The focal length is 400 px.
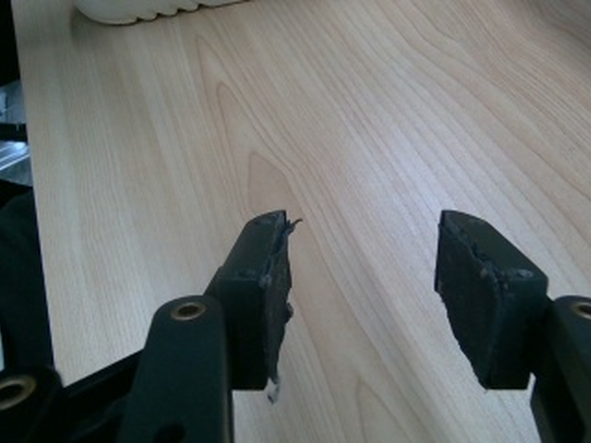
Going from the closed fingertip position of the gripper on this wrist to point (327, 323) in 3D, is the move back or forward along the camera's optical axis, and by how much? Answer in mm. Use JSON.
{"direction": "forward", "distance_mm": 62}

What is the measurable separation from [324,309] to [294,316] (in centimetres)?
1.4

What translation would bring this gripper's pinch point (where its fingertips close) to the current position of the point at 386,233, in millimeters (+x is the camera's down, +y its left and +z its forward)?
(-1, -23, 72)

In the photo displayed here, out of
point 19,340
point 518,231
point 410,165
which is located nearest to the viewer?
point 518,231

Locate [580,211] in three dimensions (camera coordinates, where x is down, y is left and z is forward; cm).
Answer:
(-0.4, -12.4, 16.3)

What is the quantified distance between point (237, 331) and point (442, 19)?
0.744 feet

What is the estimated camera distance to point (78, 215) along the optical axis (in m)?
0.234

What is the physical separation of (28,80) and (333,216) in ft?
0.814

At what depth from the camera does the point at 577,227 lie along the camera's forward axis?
0.530ft

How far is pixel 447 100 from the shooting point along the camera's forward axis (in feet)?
0.666

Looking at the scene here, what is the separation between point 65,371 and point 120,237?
6.8cm

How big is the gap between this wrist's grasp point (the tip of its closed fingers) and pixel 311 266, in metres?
0.077

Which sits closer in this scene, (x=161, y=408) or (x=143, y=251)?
(x=161, y=408)

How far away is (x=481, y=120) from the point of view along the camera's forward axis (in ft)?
0.635

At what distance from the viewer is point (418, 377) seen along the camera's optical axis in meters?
0.156

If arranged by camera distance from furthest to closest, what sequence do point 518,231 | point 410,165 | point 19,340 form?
1. point 19,340
2. point 410,165
3. point 518,231

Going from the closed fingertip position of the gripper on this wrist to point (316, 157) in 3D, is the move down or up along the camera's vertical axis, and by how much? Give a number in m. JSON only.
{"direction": "up", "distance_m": 0.040}

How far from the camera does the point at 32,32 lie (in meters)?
0.319

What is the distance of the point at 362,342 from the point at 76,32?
0.300 meters

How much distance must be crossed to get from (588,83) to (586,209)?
0.231 ft

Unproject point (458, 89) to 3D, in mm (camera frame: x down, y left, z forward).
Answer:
(-70, -86, 204)

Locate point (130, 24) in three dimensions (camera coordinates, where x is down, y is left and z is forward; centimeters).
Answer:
(-14.0, 11.6, 29.5)

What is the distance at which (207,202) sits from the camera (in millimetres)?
216

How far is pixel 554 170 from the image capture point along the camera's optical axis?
174mm

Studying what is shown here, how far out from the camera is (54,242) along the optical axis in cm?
23.0

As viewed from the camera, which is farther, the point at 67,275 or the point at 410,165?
the point at 67,275

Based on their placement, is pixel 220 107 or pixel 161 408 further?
pixel 220 107
